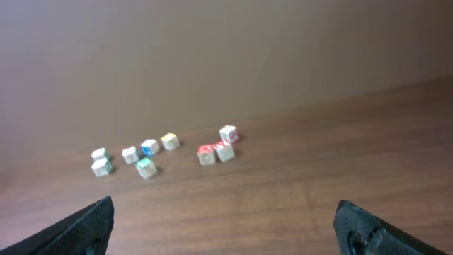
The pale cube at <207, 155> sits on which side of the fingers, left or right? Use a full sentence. To bring the tool in line with the pale cube at <207, 155>, nudge it left.
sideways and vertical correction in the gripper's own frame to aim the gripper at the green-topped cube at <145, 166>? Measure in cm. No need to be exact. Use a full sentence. To line the gripper up with the green-topped cube at <145, 166> in its own frame, it should move 17 centimetres left and 20 centimetres down.
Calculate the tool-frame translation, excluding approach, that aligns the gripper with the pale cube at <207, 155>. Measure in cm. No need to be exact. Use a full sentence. The sideways and vertical offset from the gripper's axis to the pale cube at <207, 155> is 4 centimetres left and 18 centimetres down.
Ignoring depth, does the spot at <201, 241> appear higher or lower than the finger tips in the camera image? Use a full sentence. In the camera image, the spot at <201, 241> appears lower than the finger tips.
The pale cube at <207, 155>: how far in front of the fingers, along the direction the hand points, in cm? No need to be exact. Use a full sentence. Moving straight along its axis, the tool tip reaches the level of the pale cube at <207, 155> after 33 centimetres.
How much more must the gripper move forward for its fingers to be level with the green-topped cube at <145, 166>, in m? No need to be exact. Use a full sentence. The forward offset of the green-topped cube at <145, 166> from the gripper's fingertips along the gripper's pointing direction is 0.33 metres.
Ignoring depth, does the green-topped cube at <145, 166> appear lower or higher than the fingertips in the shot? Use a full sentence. The green-topped cube at <145, 166> is higher in the shot.
